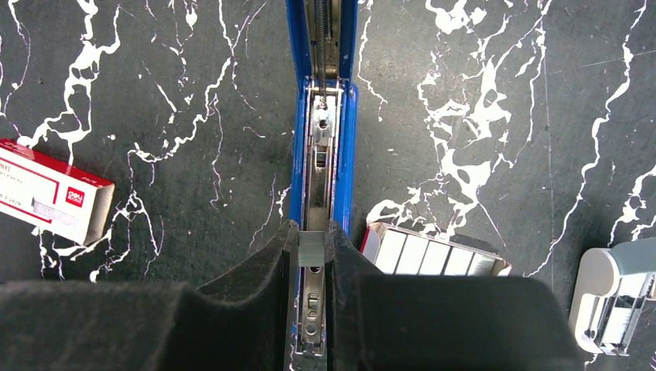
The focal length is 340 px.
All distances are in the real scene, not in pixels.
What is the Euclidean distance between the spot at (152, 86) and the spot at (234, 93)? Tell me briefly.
Around 4.7 cm.
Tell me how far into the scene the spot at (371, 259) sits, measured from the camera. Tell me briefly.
Close to 19.4 cm.
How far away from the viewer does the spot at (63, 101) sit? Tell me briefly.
The camera is 19.0 cm from the spot at (63, 101).
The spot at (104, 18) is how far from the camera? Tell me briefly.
17.9 cm or so.
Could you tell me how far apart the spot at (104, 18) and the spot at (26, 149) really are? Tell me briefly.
About 9.0 cm.
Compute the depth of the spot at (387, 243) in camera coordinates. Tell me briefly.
About 19.0 cm from the camera.
